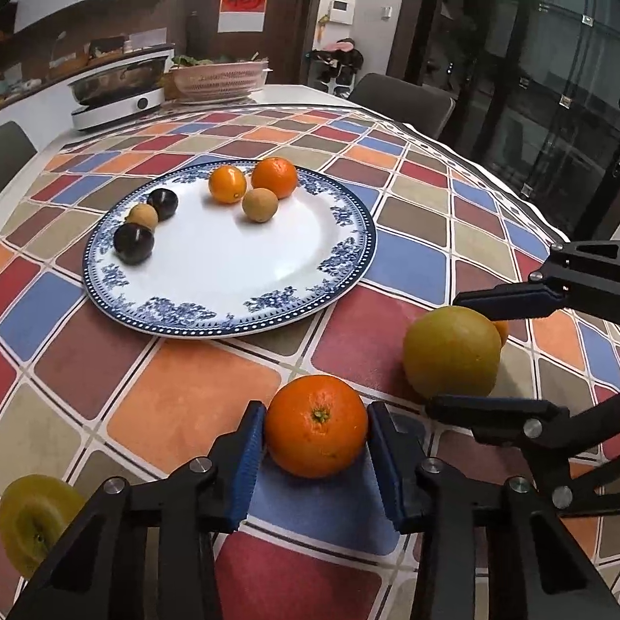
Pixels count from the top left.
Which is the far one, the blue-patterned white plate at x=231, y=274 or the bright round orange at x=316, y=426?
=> the blue-patterned white plate
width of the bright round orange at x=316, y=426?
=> about 38 mm
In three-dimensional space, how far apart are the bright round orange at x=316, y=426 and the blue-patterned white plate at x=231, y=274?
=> about 116 mm
